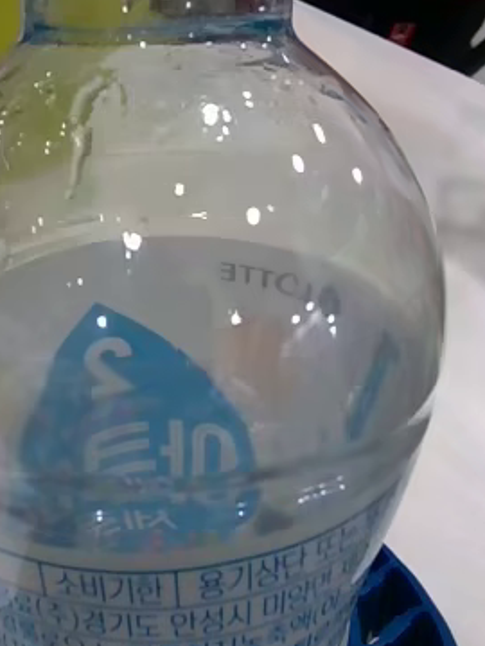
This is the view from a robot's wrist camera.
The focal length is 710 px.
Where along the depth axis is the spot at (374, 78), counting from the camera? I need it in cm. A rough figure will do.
Somewhere near 74 cm.
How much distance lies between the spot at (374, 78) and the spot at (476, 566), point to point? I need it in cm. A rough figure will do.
That's roughly 54 cm.
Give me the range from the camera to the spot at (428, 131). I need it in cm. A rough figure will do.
The camera is 68 cm from the spot at (428, 131).
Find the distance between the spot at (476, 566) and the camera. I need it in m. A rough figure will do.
0.34 m from the camera.
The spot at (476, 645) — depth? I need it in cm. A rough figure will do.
Somewhere near 31 cm.
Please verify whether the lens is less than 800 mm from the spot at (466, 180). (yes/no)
Yes
